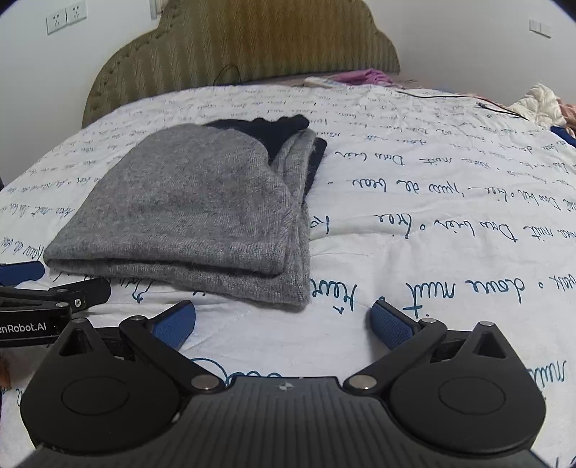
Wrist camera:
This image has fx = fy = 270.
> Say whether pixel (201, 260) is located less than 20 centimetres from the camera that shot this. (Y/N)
Y
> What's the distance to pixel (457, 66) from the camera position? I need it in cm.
129.7 centimetres
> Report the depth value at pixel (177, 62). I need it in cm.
83.6 centimetres
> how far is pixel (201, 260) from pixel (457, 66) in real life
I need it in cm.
211.2 centimetres
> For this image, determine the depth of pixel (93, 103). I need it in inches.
28.3 inches
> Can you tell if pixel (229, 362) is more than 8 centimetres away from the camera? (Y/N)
Y
